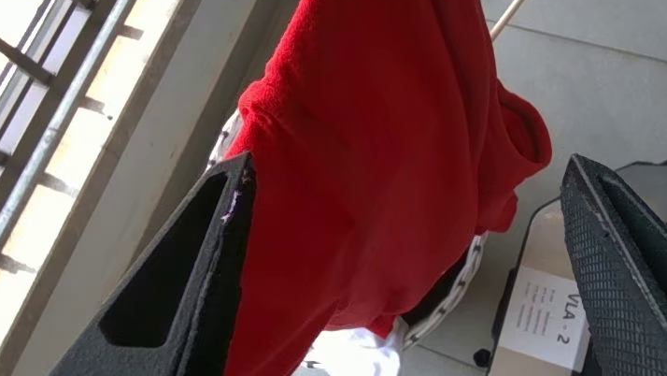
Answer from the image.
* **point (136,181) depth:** 99 centimetres
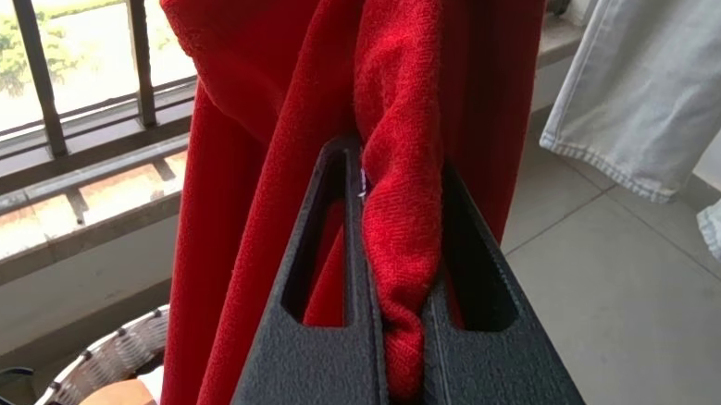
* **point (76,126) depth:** 82 centimetres
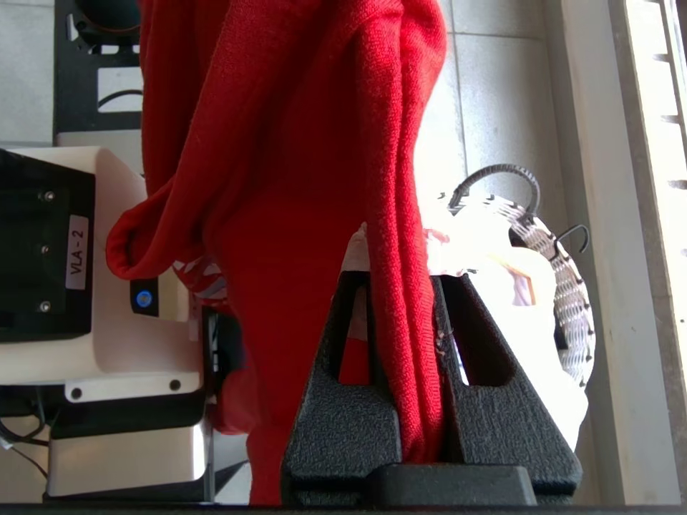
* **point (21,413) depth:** 48 centimetres
